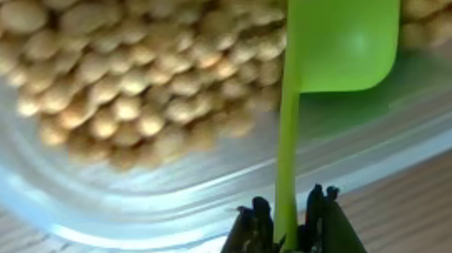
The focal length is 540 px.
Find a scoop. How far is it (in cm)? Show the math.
Pixel: (342, 29)
Edge pixels: (284, 77), (379, 82)
Size in the image = √((379 - 284)² + (82 - 77)²) = 95 px
True size ≈ 2.2 cm
Depth = focal length × true size / size in the image = 540 × 2.2 / 95 = 12.5 cm
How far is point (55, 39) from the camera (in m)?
0.113
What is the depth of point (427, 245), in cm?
22.6
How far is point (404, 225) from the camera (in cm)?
22.0
